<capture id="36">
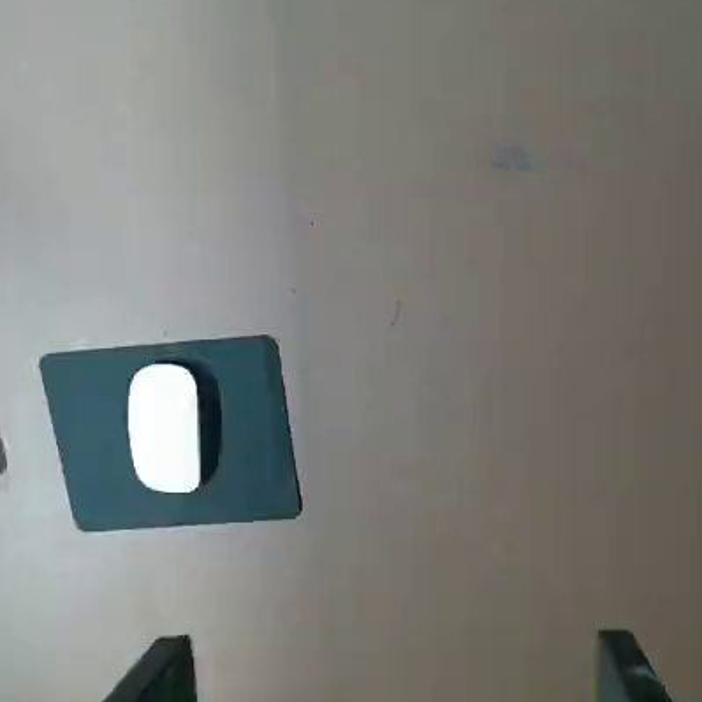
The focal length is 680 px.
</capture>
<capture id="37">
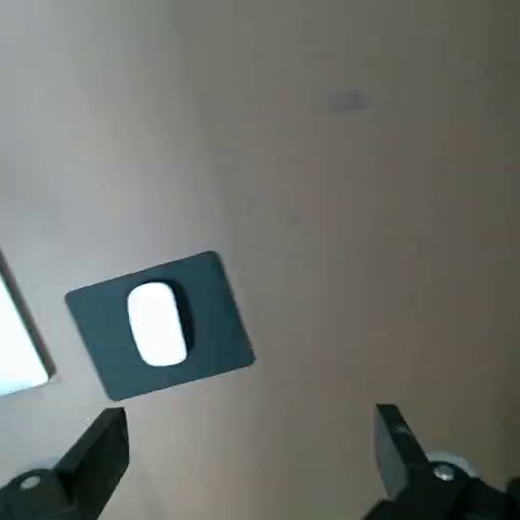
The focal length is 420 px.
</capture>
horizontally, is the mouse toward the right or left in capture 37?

left

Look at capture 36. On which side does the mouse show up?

left

